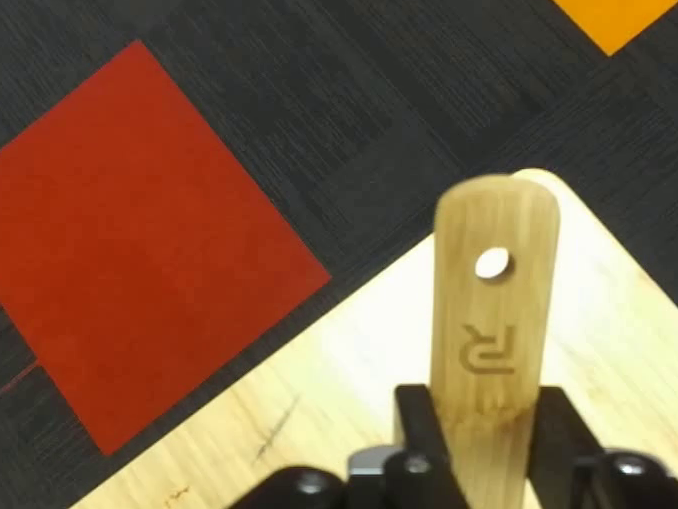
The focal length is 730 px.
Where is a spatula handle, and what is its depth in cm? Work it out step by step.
Position in the image: (491, 308)
Edges: (430, 357), (541, 371)
Apparent size = sqrt((541 - 430)^2 + (371 - 357)^2) = 112 px
Real size: about 2.4 cm
Depth = focal length * real size / apparent size = 730 * 2.4 / 112 = 15.6 cm
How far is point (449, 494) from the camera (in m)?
0.118
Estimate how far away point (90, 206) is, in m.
1.381
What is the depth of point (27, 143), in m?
1.419
